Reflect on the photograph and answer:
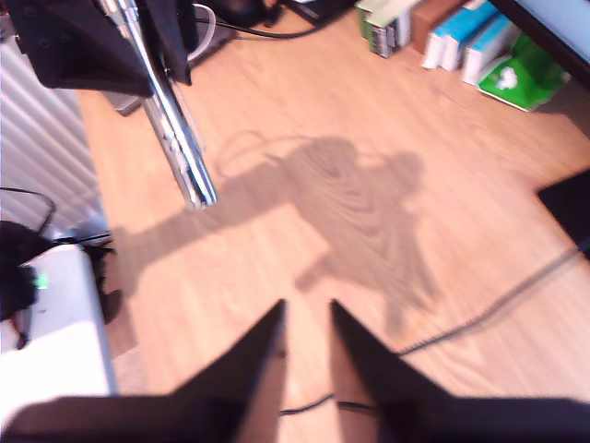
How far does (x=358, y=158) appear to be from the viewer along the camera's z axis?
506mm

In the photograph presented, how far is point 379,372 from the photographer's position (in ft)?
0.282

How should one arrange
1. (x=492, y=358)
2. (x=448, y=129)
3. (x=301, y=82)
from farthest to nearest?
(x=301, y=82), (x=448, y=129), (x=492, y=358)

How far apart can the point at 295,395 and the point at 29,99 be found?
96.4cm

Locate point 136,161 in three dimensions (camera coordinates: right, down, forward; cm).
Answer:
(-23.0, -8.4, 59.3)

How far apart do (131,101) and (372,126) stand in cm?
36.8

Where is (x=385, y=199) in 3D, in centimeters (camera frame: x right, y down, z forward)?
(9.6, -2.4, 47.0)

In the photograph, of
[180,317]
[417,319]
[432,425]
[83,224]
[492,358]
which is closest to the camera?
[432,425]

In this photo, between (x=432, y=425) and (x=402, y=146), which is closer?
(x=432, y=425)

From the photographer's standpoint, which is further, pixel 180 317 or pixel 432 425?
pixel 180 317

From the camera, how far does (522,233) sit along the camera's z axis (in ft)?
1.362

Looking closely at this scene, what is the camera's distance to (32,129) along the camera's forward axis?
1040 mm

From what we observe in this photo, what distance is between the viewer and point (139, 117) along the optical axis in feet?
2.094

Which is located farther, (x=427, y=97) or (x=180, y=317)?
(x=427, y=97)

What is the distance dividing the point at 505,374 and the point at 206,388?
35.2 cm

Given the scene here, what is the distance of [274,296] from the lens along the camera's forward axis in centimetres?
44.3

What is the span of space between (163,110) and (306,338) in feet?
0.950

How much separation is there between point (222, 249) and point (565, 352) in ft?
1.147

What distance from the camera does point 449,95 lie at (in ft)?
1.710

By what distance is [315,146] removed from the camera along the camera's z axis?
531 millimetres

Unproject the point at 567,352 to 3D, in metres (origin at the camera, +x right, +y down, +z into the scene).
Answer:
(0.225, 0.110, 0.355)

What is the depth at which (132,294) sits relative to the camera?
0.486m

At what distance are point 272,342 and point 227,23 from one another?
67.1 cm
